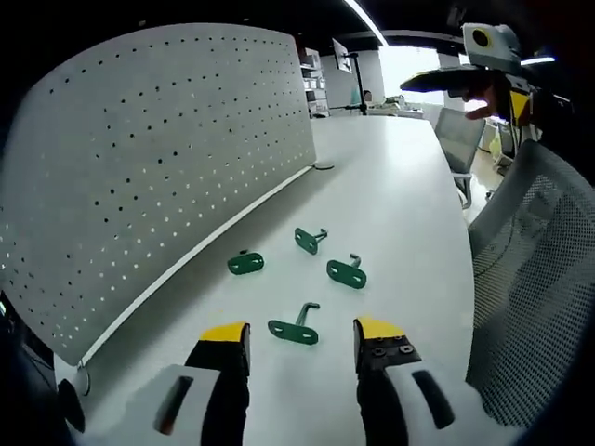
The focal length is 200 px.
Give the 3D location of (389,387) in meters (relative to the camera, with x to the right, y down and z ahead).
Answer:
(0.031, 0.054, 0.046)

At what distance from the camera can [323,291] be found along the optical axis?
19.4 cm

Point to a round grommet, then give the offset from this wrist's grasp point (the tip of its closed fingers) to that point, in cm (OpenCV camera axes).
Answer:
[323,166], offset (6.3, -21.5, 36.6)

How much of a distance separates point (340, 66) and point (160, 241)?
2110mm

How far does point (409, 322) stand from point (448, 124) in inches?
54.12

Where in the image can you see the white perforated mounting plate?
[159, 157]

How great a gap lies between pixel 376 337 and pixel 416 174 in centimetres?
42.2

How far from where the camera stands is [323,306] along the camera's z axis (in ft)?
0.59

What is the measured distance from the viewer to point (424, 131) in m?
0.83

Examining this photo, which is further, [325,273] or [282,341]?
[325,273]

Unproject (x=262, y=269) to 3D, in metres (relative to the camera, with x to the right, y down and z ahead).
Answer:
(-0.045, 0.048, 0.233)

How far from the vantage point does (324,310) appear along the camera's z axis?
6.92 inches

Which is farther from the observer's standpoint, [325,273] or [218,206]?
[218,206]

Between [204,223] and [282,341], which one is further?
[204,223]

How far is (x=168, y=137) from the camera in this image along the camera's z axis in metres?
0.20

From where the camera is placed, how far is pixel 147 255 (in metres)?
0.21

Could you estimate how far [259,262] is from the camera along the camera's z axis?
22.8 cm

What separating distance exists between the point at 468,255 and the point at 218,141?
39.1cm

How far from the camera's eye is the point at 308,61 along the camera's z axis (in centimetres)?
325.9
